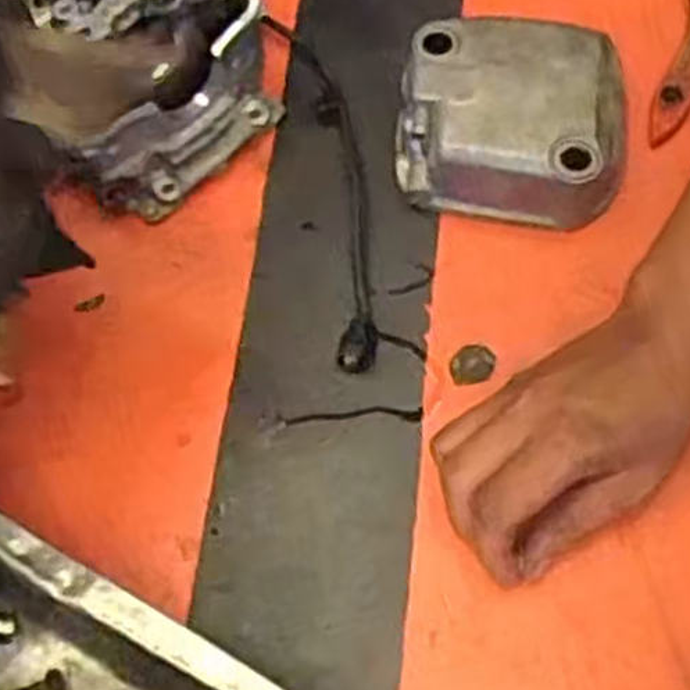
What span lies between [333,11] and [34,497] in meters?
0.338

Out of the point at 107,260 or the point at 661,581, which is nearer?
the point at 661,581

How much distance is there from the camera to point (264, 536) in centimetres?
48.7

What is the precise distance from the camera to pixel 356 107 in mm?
577

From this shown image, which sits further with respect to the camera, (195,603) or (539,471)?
(195,603)

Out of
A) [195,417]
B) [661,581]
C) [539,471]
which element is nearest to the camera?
[539,471]

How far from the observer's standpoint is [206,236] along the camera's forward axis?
0.551 m

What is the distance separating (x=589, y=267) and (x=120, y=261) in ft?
0.806

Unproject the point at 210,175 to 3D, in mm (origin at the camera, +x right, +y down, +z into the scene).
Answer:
(-71, -91, 561)

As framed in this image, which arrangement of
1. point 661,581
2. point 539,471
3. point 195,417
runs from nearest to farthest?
1. point 539,471
2. point 661,581
3. point 195,417

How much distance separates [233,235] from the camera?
55.2 cm

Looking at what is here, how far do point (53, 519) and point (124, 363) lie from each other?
3.33 inches

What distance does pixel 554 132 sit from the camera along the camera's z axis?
1.643 feet

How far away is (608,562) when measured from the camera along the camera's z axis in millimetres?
465

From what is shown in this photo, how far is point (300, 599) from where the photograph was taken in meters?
0.472

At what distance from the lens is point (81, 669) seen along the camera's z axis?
46.9cm

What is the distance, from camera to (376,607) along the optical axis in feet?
1.535

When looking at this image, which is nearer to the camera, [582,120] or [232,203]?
[582,120]

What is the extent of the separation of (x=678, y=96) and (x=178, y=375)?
0.310 m

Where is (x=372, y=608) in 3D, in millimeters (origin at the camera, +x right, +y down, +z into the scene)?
(13, 119, 468)

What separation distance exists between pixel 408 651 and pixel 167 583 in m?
0.113

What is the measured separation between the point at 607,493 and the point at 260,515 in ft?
0.530

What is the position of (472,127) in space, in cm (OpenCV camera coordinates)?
(6.3, -10.7, 49.9)
